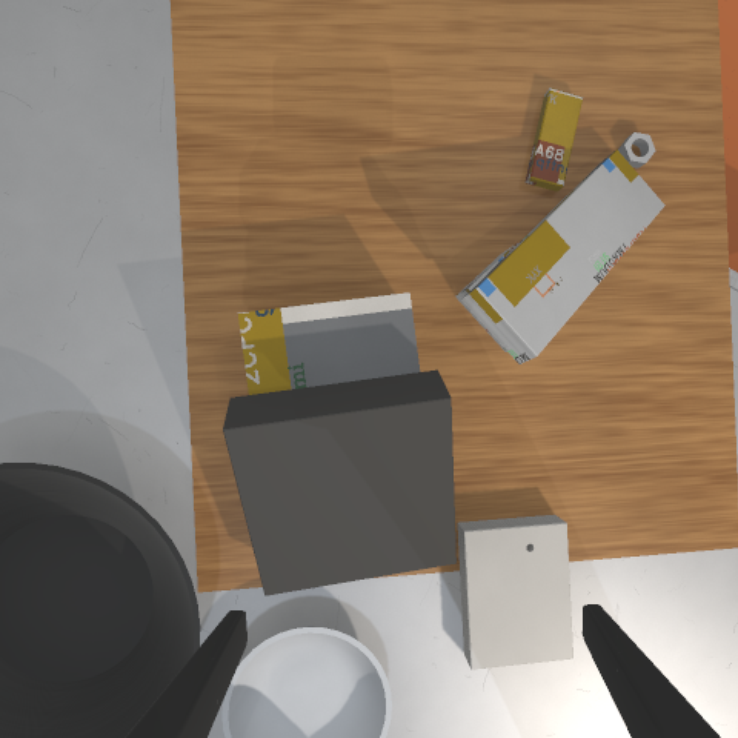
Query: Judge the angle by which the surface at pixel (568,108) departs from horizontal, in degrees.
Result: 0 degrees
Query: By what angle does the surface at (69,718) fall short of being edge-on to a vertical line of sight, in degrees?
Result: 36 degrees
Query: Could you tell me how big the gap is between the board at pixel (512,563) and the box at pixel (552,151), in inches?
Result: 7.2 in
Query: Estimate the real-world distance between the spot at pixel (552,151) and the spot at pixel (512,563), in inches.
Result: 8.8 in
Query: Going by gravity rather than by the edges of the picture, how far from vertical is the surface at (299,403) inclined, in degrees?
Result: 26 degrees
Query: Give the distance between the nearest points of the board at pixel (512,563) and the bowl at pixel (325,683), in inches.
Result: 1.7 in
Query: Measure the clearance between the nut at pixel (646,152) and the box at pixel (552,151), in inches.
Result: 1.1 in
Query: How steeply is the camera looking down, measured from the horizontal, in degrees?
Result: 87 degrees
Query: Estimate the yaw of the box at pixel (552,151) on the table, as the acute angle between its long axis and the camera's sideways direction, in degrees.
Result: 77 degrees
